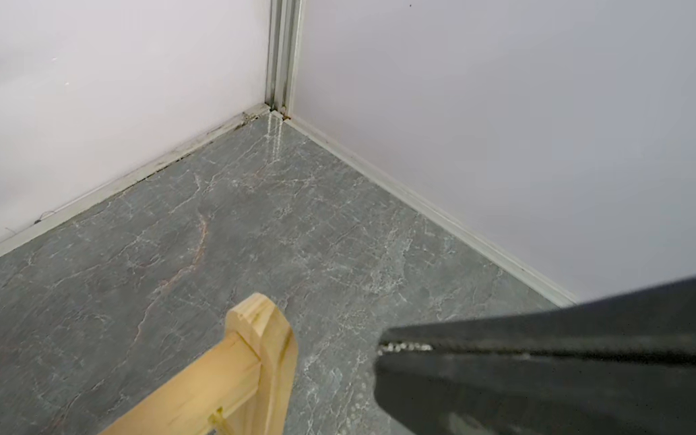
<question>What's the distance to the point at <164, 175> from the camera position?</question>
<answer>Around 58.8 centimeters.</answer>
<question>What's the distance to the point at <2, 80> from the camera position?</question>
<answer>Around 39.7 centimeters.</answer>
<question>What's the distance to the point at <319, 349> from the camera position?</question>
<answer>Around 46.8 centimeters.</answer>
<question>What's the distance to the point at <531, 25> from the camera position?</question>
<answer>Around 52.3 centimeters.</answer>
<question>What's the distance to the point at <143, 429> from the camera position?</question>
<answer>Around 12.8 centimeters.</answer>
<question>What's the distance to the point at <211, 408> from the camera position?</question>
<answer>Around 14.2 centimeters.</answer>
